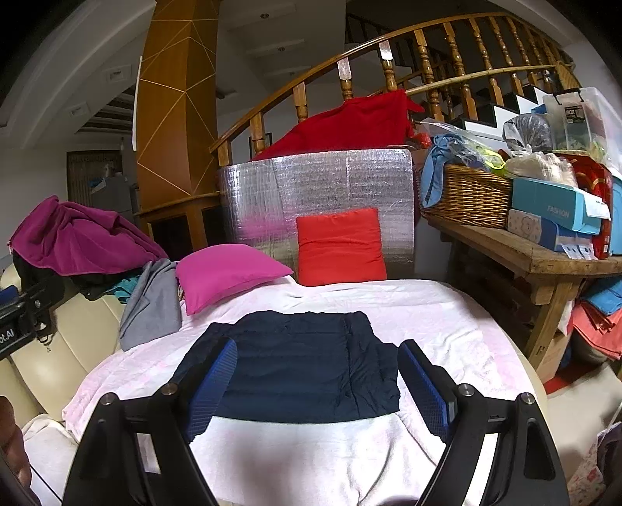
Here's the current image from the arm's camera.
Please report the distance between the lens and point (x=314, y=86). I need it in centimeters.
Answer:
About 330.7 cm from the camera.
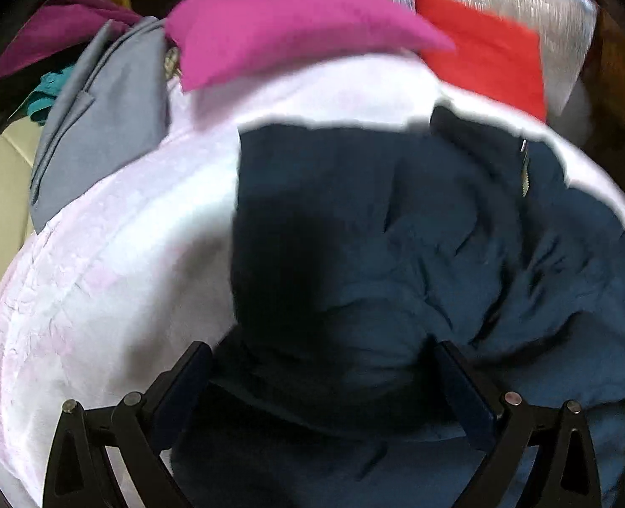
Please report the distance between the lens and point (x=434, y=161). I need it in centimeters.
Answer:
About 18.6 cm from the camera.
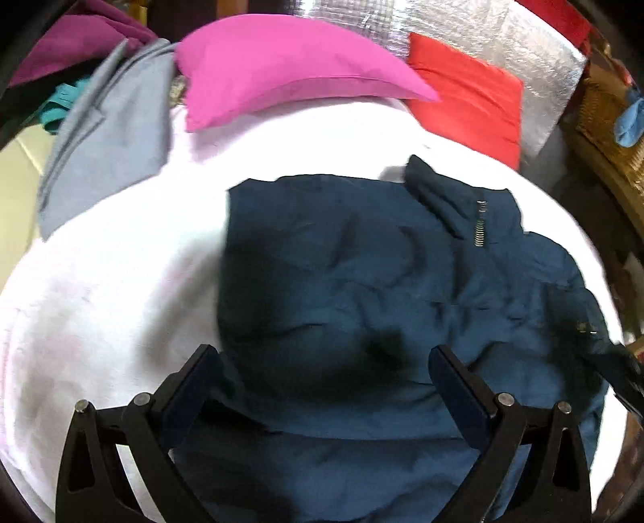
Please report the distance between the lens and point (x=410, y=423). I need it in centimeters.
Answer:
About 11.8 cm from the camera.
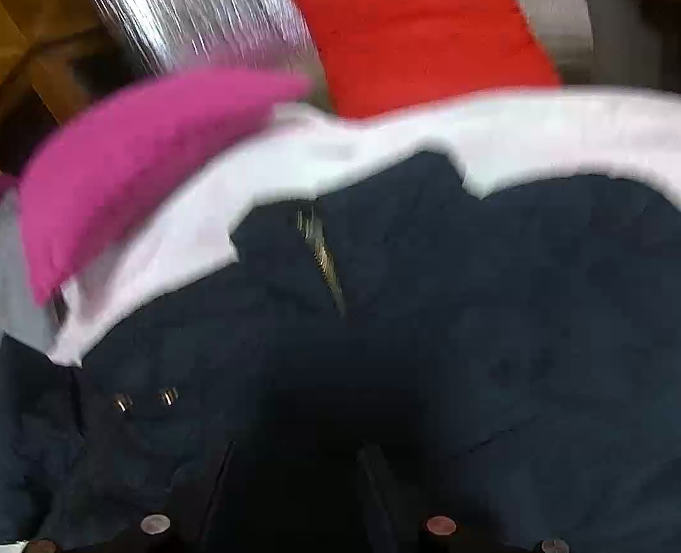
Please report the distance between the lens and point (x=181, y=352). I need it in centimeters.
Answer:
About 23.8 cm from the camera.
